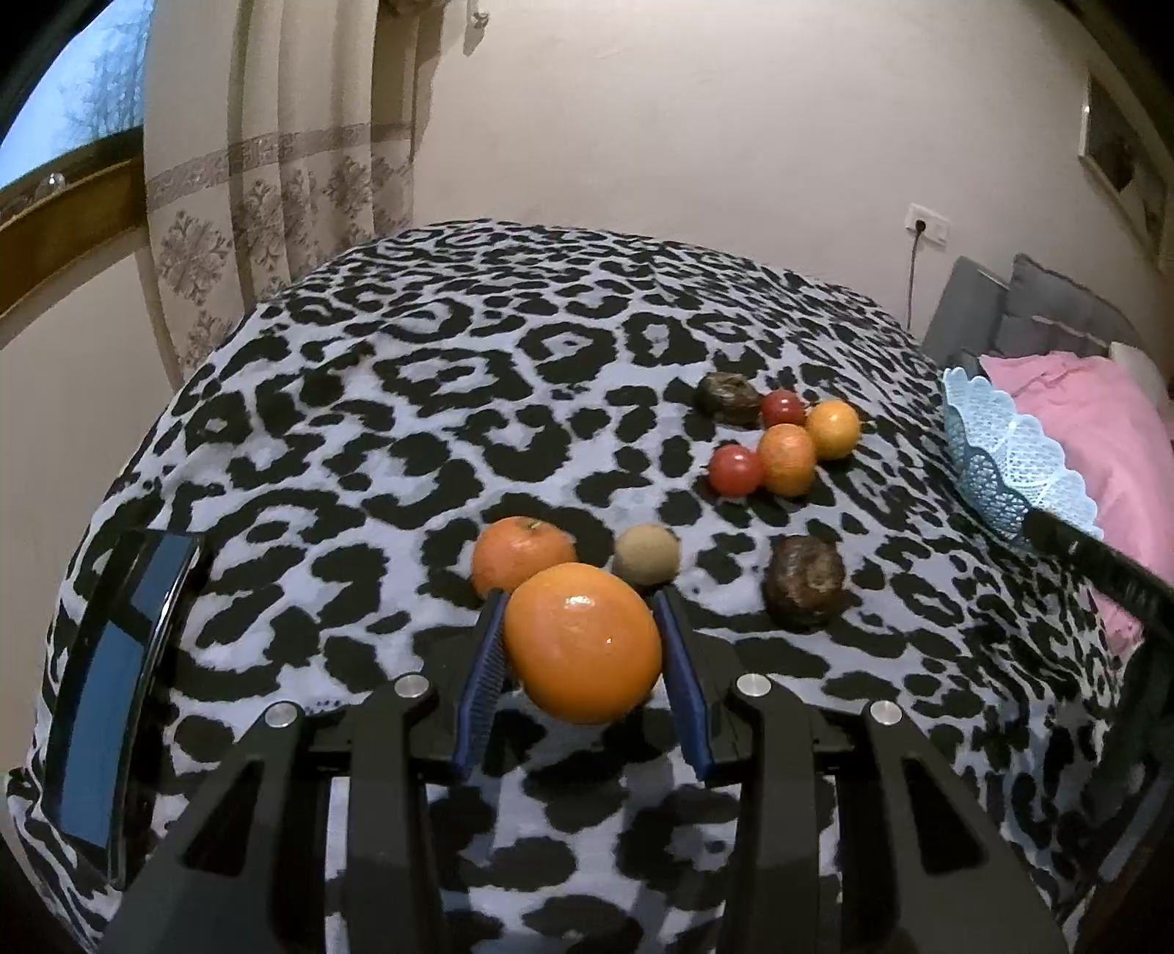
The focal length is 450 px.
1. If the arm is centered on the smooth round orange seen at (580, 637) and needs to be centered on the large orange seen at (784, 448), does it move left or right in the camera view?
Right
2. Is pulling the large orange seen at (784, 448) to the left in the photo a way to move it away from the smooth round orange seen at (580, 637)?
No
